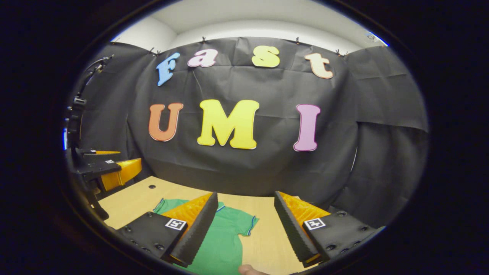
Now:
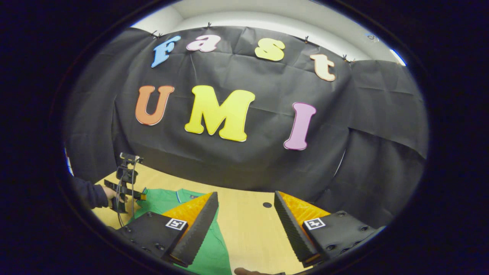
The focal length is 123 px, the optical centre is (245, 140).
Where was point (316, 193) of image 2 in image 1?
[333, 192]
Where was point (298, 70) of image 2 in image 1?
[297, 73]
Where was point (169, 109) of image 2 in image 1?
[181, 124]
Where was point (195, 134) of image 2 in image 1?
[208, 146]
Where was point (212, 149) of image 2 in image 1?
[226, 159]
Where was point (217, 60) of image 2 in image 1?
[219, 73]
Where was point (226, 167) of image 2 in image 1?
[240, 175]
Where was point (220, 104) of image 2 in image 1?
[227, 115]
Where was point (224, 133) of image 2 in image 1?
[235, 143]
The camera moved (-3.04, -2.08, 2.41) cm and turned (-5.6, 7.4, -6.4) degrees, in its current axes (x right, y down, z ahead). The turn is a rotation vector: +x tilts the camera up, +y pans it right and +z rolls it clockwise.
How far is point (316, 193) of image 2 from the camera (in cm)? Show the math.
Same point in image 1: (333, 192)
Lens distortion: too large to triangulate
Depth ≈ 75.8 cm
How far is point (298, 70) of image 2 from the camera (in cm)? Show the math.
Same point in image 1: (297, 73)
Lens distortion: too large to triangulate
Depth ≈ 63.3 cm
